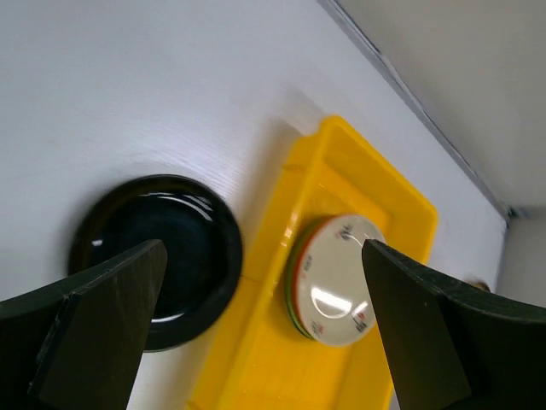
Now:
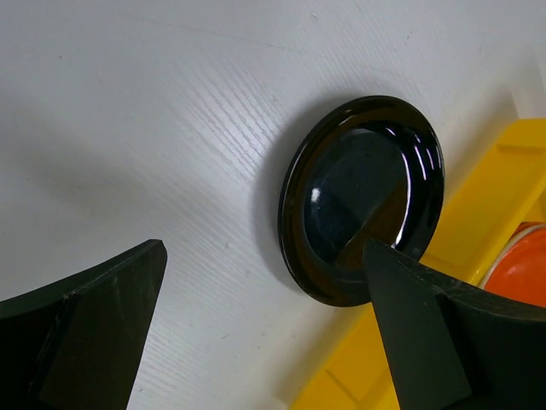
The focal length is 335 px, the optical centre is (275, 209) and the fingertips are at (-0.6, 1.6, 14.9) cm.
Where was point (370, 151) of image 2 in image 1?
[160, 217]
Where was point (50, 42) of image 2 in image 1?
out of view
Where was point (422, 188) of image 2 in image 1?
[215, 235]
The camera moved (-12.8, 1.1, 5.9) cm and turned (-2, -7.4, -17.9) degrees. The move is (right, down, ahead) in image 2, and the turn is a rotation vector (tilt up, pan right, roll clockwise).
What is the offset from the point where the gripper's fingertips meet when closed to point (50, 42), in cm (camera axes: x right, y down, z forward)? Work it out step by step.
Match in image 1: out of view, so can't triangulate
Estimated depth ≈ 14.3 cm
Right of the camera = (x − centre x) × depth ÷ focal length = (50 − 275) × 14.3 ÷ 335 = -9.6 cm
Down from the camera = (y − centre y) × depth ÷ focal length = (42 − 209) × 14.3 ÷ 335 = -7.1 cm
Offset = (right, down, depth) − fingertips = (-9.6, -7.1, 14.3) − (-0.6, 1.6, 14.9) = (-9.0, -8.7, -0.6) cm
Between the fingers? no
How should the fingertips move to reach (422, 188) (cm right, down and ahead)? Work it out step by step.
Match in image 1: (215, 235)
Lens distortion: small
Corrected for the turn = (215, 235) rotated by (2, 7.4, 17.9) degrees = (255, 210)
Shift in x = 255 − 422 = -167 px
Pixels from centre = 255 − 275 = -20 px
Depth = (focal length × move right − pixels from centre × move ahead) ÷ shift = (335 × (-12.8) − (-20) × 5.9) ÷ (-167) = (-4288 − (-118)) ÷ (-167) = -4170 ÷ (-167) = 25.0 cm
Right of the camera = (x − centre x) × depth ÷ focal length = (422 − 275) × 25.0 ÷ 335 = 11.0 cm
Down from the camera = (y − centre y) × depth ÷ focal length = (188 − 209) × 25.0 ÷ 335 = -1.6 cm
Offset = (right, down, depth) − fingertips = (11.0, -1.6, 25.0) − (-0.6, 1.6, 14.9) = (11.6, -3.2, 10.1) cm
Between the fingers? no
